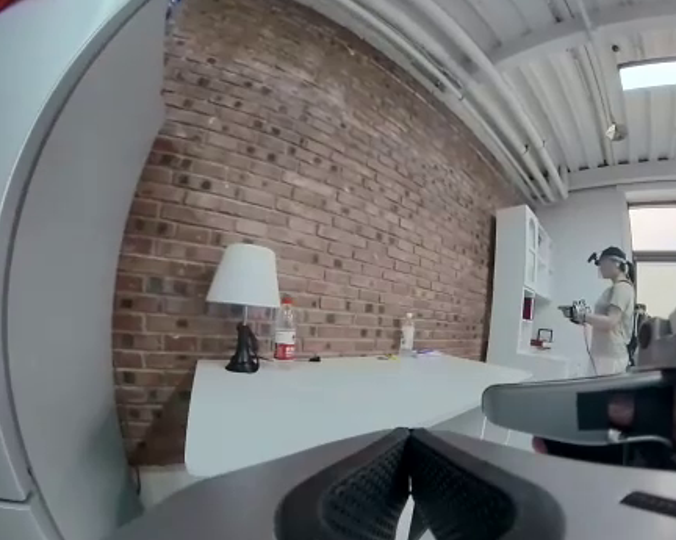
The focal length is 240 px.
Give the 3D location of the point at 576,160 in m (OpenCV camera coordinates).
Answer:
(2.542, -1.427, 1.776)

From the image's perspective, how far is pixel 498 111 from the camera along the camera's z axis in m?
1.362

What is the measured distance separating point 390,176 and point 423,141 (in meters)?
0.415

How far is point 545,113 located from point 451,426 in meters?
2.599

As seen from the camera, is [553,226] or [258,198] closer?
[258,198]

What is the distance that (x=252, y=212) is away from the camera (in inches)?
34.07

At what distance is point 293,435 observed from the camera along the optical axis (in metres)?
0.321

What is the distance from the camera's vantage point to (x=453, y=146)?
1.489 metres

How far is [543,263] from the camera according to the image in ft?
5.418

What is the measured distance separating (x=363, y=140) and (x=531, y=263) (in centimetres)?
150.6

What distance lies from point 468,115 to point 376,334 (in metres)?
1.761

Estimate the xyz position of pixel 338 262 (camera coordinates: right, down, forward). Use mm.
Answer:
(2, -33, 1015)

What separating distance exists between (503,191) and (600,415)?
242.5cm

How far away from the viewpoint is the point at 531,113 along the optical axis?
1.536 metres

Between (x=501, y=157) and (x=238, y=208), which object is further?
(x=501, y=157)

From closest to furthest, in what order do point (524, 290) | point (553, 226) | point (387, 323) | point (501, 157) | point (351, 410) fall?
point (351, 410) → point (387, 323) → point (524, 290) → point (501, 157) → point (553, 226)

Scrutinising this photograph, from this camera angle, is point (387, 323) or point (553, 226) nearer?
point (387, 323)

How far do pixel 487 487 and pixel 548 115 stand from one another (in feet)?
8.914

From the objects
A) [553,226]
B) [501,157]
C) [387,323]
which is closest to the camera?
[387,323]

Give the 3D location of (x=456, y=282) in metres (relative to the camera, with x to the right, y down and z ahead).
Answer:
(0.753, 0.063, 1.399)

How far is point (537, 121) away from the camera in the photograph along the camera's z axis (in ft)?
5.192

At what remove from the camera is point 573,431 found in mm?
57

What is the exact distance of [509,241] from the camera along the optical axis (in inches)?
59.49
